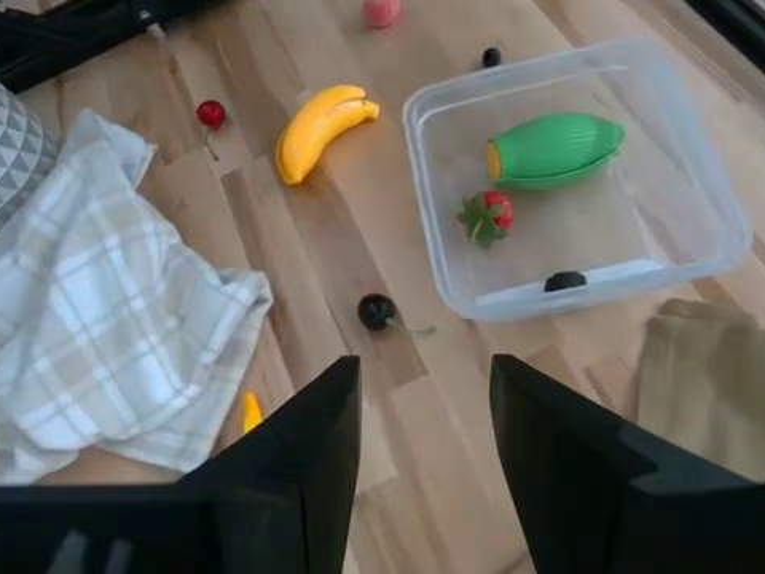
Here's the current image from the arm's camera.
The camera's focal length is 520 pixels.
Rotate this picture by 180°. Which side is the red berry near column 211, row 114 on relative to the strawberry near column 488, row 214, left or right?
right

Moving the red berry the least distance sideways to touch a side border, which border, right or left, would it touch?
left

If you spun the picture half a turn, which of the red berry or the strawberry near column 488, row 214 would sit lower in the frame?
the red berry

